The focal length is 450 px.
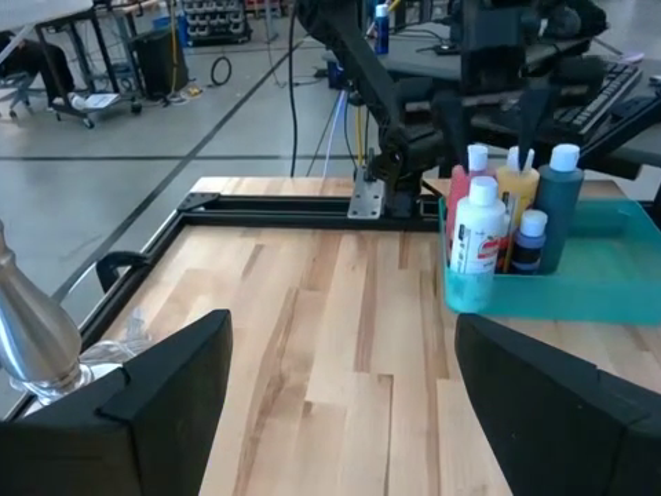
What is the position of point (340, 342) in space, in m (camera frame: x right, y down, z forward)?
(0.011, 0.109, 0.515)

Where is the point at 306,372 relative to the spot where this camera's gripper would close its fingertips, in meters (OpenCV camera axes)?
(-0.030, 0.115, 0.371)

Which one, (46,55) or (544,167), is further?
(46,55)

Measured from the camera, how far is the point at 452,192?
1.849 ft

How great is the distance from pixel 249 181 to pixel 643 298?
63.9cm

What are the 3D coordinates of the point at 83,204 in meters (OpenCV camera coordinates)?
(-1.490, -0.261, 2.591)

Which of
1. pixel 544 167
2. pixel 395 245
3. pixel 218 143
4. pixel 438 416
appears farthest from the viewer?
pixel 218 143

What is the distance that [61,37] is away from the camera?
3.91 m

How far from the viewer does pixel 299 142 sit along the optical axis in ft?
10.38

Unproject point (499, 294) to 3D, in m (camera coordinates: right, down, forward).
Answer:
(0.190, 0.052, 0.516)

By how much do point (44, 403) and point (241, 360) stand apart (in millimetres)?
198

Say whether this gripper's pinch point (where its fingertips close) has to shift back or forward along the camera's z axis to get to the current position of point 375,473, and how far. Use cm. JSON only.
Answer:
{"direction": "forward", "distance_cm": 27.8}

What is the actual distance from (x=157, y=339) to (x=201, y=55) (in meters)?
5.56

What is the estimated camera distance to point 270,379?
0.48 metres

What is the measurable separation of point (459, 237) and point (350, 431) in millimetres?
234

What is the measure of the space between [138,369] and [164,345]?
0.036 ft

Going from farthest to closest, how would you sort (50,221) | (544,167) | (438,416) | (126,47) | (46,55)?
(126,47) > (46,55) > (50,221) > (544,167) > (438,416)

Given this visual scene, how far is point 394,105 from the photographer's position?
622mm

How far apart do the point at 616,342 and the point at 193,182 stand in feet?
8.52

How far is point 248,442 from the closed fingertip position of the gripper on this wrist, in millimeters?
356

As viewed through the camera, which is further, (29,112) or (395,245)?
(29,112)

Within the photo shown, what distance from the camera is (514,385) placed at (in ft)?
0.28

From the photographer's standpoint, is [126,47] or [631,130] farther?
[126,47]

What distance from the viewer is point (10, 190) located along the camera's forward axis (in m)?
2.79

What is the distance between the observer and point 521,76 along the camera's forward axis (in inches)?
17.58

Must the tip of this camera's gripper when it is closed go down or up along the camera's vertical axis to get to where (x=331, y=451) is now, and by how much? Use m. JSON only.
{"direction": "down", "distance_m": 0.166}

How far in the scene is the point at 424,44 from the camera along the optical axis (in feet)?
3.62
